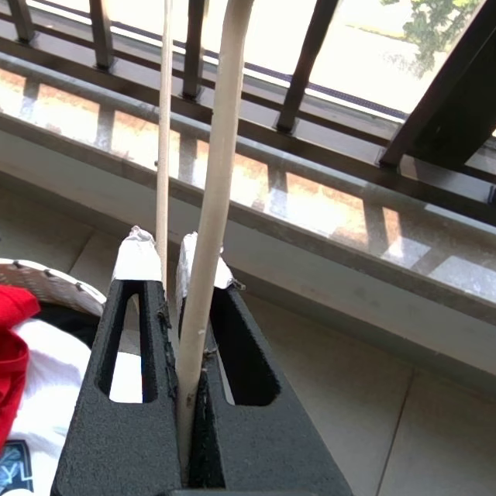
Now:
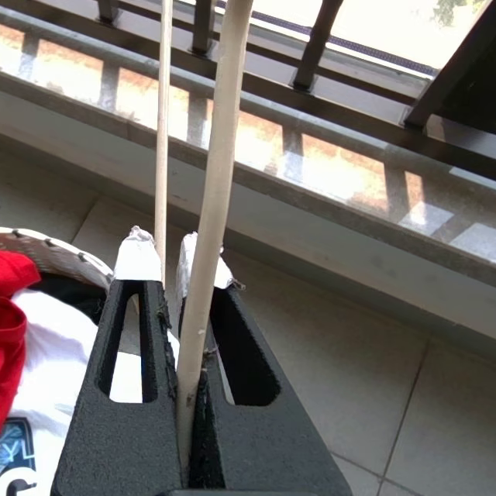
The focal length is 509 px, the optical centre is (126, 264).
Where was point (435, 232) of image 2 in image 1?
[414, 264]
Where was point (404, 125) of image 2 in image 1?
[379, 165]
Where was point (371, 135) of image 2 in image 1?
[350, 173]
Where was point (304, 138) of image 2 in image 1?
[288, 176]
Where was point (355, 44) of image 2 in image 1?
[332, 91]
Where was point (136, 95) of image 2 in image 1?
[130, 136]
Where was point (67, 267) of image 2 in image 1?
[64, 297]
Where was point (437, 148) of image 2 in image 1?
[411, 186]
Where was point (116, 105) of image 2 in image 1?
[112, 145]
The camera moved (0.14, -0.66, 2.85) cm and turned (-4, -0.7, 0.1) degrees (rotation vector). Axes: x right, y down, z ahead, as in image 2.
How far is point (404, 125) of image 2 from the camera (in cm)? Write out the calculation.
Match in image 1: (379, 165)
Lens distortion: small
Corrected for the turn = (379, 165) rotated by (4, 0.7, -0.1) degrees = (391, 126)
Disparity in x = 391 - 404 = -13 px
Pixels from centre = 391 - 126 = 265 px
Depth = (focal length × move right - pixels from centre × move ahead) / disparity = (509 × 0.14 - 265 × 2.85) / (-13) = (71.26 - 755.25) / (-13) = -683.99 / (-13) = 52.6 cm
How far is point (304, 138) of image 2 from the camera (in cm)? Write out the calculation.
Match in image 1: (288, 176)
Lens distortion: small
Corrected for the turn = (288, 176) rotated by (4, 0.7, -0.1) degrees = (297, 138)
Disparity in x = 297 - 304 = -7 px, too small to triangulate
Depth ≈ 59.4 cm
